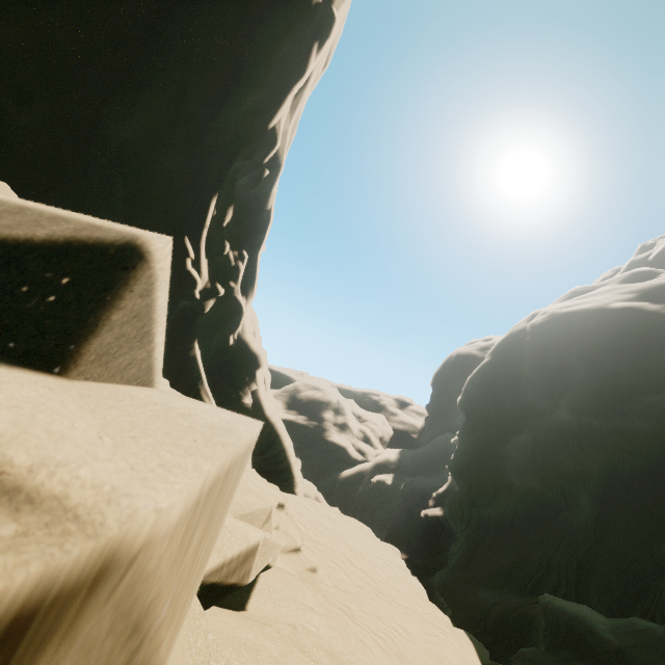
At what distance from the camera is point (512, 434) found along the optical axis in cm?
3394

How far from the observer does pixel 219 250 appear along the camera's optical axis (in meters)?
15.9

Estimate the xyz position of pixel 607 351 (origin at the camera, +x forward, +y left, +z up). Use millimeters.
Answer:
(24781, -20483, -1433)

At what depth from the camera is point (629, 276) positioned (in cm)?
3403

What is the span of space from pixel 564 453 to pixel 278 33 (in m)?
31.0

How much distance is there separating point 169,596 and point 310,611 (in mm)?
3336

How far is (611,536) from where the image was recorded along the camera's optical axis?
20219mm

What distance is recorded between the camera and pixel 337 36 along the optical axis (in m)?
13.6

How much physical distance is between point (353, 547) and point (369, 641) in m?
9.72

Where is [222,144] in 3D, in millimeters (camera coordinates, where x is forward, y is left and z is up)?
(12258, 4041, 6914)

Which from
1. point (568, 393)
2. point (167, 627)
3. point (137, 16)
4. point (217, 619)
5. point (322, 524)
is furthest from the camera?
point (568, 393)

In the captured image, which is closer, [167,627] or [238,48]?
[167,627]

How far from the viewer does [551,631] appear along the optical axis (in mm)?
15211

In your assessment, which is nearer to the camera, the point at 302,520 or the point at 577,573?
the point at 302,520

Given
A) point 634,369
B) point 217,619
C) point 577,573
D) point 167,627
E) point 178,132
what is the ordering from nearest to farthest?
point 167,627 → point 217,619 → point 178,132 → point 577,573 → point 634,369

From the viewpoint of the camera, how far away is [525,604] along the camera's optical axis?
21328mm

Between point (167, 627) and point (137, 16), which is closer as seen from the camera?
point (167, 627)

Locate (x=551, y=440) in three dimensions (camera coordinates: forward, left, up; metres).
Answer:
(26.47, -17.41, -8.56)

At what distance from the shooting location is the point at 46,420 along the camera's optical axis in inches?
13.1

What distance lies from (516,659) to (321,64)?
26686mm

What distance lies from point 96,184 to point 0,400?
1290cm

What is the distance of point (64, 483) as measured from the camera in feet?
0.85

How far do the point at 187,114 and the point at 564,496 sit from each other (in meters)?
33.7
